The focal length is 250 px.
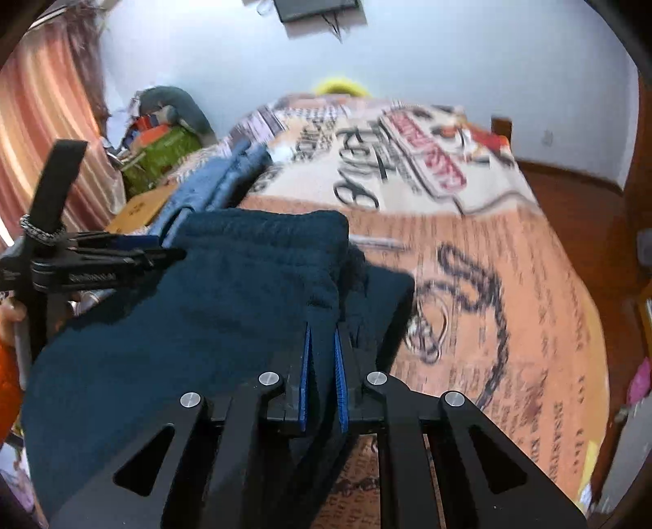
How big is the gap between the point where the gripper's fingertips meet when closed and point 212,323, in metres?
0.07

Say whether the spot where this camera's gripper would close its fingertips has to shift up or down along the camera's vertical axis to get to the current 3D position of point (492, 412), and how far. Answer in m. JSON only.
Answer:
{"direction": "down", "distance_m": 0.054}

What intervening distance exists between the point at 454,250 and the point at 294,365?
0.19 metres

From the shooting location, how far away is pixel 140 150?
1119mm

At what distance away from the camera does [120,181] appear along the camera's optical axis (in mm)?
1272

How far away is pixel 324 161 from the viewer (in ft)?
1.20

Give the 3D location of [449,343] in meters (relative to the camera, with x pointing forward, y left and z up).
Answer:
(0.159, -0.094, -0.053)

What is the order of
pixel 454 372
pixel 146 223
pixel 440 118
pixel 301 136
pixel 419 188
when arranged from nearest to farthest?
pixel 454 372 < pixel 419 188 < pixel 440 118 < pixel 301 136 < pixel 146 223

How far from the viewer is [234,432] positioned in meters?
0.05

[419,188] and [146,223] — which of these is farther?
[146,223]

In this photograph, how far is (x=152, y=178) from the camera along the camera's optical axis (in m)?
1.29

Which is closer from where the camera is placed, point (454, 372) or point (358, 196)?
point (454, 372)

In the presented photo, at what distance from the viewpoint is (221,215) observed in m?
0.18

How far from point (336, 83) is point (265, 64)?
42.6cm

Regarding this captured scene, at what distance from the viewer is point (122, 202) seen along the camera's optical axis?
130.5 cm

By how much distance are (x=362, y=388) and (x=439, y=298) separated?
140mm

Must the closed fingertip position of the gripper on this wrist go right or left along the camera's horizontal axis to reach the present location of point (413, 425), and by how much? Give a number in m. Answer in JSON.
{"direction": "right", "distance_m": 0.024}

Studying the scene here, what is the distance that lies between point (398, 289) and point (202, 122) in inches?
68.21

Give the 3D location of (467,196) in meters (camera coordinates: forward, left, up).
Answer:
(0.245, -0.171, 0.084)

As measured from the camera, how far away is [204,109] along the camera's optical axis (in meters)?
1.31

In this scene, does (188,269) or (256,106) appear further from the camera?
(256,106)

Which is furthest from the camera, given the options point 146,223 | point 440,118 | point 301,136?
point 146,223

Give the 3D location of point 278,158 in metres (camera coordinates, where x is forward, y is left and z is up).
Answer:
(0.442, 0.078, 0.211)

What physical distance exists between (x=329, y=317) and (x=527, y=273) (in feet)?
0.58

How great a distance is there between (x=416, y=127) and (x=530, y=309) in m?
0.36

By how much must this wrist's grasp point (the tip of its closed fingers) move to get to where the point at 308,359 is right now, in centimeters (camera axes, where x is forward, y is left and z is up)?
(-4.1, 0.5, 0.3)

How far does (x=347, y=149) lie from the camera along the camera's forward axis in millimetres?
399
